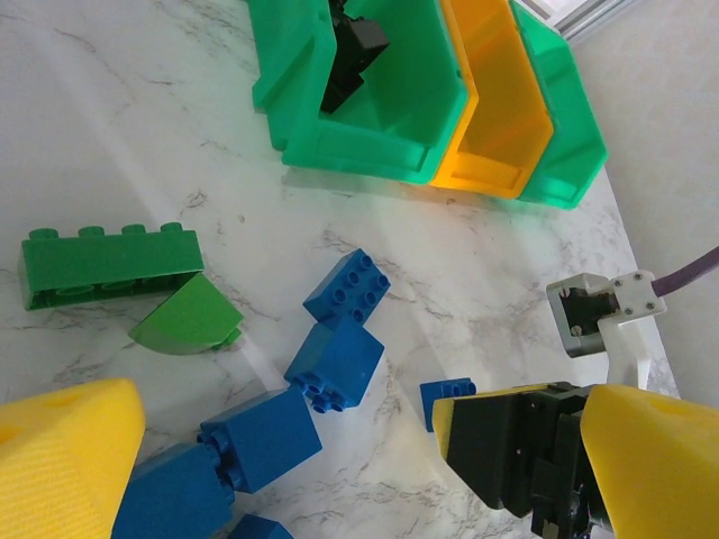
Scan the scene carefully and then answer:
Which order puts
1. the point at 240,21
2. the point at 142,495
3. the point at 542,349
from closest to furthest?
the point at 142,495
the point at 240,21
the point at 542,349

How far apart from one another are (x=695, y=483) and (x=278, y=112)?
259 millimetres

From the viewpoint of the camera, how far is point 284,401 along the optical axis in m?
0.198

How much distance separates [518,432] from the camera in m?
0.223

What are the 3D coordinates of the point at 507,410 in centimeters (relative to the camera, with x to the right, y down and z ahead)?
(7.6, 7.2, 22.2)

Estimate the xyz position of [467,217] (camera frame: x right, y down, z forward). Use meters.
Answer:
(0.098, -0.045, 0.394)

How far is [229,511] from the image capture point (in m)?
0.170

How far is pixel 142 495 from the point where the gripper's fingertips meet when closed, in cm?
10.9

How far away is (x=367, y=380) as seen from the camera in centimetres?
23.0

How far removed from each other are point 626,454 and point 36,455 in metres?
0.101

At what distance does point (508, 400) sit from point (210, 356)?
150 mm

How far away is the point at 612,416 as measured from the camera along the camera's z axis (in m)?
0.088

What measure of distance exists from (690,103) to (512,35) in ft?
1.429

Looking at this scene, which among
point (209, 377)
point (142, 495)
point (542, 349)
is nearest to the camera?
point (142, 495)

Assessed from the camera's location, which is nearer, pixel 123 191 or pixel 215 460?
pixel 215 460

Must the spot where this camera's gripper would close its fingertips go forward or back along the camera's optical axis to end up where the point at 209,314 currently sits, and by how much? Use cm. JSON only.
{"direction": "forward", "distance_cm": 9.3}

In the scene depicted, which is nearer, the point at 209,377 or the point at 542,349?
the point at 209,377

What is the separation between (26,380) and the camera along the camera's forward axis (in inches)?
6.59

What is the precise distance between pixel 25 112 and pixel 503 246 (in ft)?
1.206

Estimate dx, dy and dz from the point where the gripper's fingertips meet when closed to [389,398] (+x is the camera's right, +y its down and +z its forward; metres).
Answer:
(0.019, 0.052, 0.180)

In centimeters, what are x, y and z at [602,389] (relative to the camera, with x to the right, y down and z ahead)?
(5.2, 2.6, 9.2)

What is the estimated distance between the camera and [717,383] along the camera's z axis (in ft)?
1.966

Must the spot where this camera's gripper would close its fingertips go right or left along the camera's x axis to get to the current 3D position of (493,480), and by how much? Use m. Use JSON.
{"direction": "right", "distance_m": 0.069}

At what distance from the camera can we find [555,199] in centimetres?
44.3

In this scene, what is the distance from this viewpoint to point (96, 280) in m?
0.165

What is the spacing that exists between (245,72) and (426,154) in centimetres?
13.1
